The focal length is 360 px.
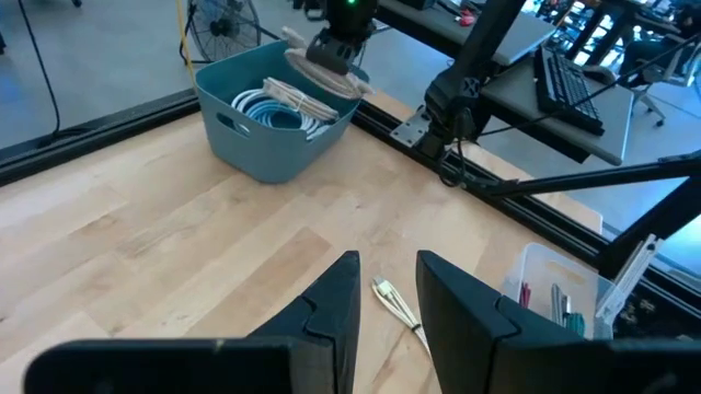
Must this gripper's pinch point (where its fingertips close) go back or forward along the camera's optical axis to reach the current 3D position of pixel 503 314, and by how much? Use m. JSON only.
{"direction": "back", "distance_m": 0.043}

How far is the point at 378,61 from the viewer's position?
3.05m

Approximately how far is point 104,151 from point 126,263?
20.5 cm

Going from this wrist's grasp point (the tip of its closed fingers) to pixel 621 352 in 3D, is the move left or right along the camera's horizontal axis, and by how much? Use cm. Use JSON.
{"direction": "right", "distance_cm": 1.7}

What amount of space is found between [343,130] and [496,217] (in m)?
0.32

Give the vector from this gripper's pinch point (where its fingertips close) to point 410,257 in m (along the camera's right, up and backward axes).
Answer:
(0.073, -0.064, -0.412)

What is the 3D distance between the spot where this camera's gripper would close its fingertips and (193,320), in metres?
0.34

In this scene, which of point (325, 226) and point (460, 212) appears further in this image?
point (460, 212)

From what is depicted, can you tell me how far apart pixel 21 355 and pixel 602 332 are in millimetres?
657

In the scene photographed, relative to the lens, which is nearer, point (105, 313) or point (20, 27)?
point (105, 313)

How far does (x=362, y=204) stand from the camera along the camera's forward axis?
0.57 m

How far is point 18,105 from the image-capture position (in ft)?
5.58

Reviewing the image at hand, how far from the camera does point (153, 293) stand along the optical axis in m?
0.39

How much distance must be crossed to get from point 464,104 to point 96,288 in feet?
1.92

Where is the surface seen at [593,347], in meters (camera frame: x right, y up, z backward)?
(0.026, -0.016, -0.038)

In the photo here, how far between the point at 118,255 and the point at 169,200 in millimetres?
99

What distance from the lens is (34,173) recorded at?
1.482 ft

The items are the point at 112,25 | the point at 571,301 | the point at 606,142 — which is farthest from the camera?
the point at 112,25

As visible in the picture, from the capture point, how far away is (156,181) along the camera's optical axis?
49.6cm

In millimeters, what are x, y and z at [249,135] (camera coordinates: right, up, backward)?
(-141, 89, -479)

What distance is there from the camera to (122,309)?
368 mm

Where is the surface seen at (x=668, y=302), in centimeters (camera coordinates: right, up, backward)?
(52.4, -16.9, -58.3)

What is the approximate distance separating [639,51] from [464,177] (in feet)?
11.57

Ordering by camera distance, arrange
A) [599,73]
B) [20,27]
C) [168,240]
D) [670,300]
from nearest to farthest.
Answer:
1. [168,240]
2. [670,300]
3. [599,73]
4. [20,27]

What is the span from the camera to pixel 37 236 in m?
0.40

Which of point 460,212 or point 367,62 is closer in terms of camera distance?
point 460,212

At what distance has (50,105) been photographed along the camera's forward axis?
5.777ft
